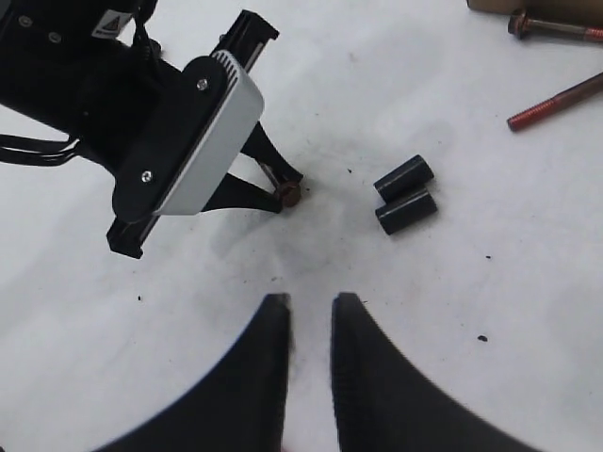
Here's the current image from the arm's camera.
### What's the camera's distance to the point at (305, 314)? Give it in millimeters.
approx. 285 millimeters

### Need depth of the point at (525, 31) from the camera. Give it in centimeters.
approx. 29.8 centimeters

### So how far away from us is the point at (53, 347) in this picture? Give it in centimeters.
approx. 36.3 centimeters

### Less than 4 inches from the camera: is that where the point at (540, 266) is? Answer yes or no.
no

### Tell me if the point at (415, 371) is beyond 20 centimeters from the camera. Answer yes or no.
no

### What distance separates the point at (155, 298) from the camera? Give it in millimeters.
approx. 339 millimeters

